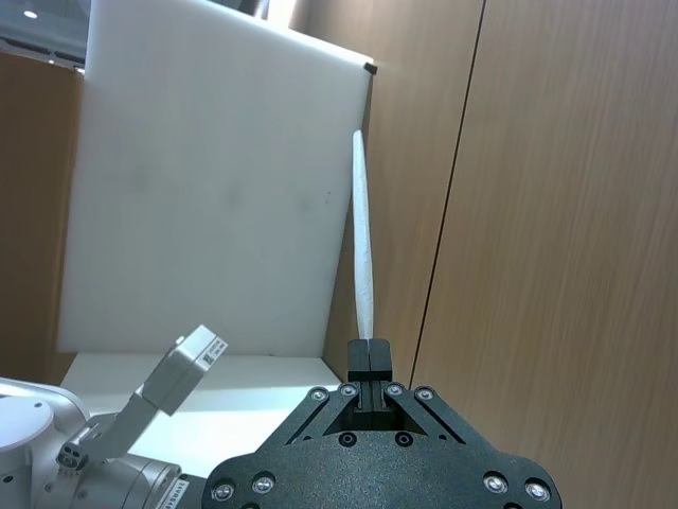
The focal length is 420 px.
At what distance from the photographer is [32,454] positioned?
27.8 cm

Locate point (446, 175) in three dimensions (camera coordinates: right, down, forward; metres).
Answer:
(0.156, -0.117, 0.616)

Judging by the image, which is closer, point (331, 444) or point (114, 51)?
point (331, 444)

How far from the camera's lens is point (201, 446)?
579mm

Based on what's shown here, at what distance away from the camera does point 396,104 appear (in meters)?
0.77

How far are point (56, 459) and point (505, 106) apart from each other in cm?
56.7

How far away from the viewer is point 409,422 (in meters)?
0.13

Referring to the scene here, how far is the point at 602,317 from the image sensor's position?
1.246 ft

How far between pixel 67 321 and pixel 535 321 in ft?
2.56

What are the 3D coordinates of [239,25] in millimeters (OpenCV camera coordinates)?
(-185, -419, 758)

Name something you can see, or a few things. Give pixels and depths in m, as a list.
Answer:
- thin white straw (362, 234): 0.180 m

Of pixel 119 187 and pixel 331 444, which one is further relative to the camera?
pixel 119 187

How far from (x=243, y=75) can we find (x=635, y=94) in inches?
24.98

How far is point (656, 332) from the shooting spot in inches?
13.25

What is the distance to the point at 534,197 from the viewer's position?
0.47 metres

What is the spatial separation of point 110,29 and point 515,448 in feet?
2.81

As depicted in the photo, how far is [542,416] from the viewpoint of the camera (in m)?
0.43

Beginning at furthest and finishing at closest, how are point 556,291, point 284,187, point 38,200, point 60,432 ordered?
1. point 284,187
2. point 38,200
3. point 556,291
4. point 60,432
